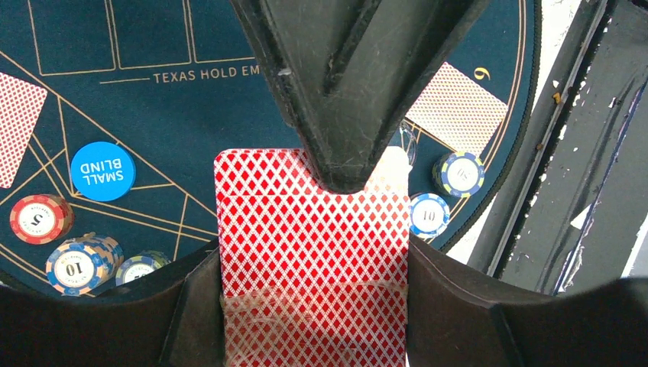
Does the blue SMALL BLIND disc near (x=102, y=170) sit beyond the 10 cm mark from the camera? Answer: yes
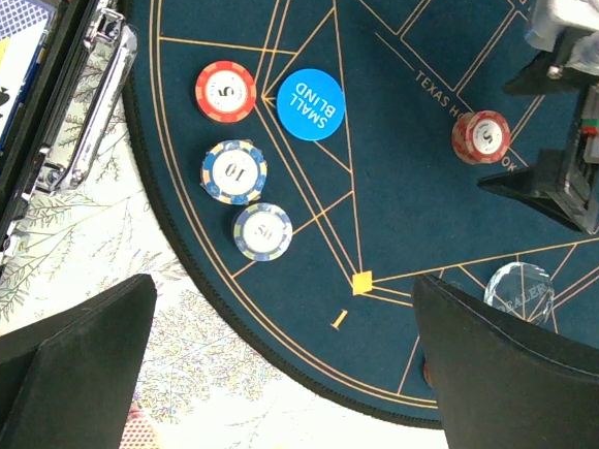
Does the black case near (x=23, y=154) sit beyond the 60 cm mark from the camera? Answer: no
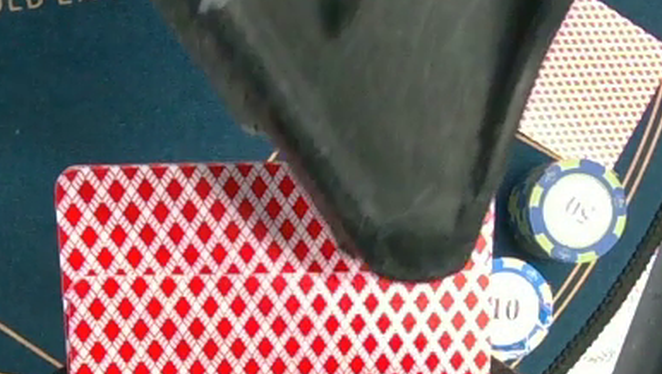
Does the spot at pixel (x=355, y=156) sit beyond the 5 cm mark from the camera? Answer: yes
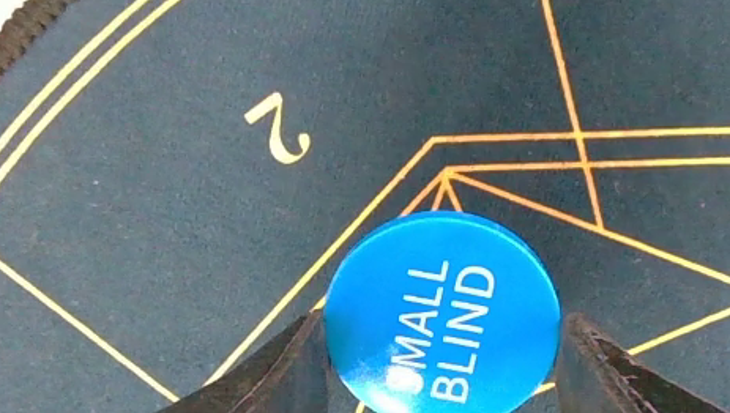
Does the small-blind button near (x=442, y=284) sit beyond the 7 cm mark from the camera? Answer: yes
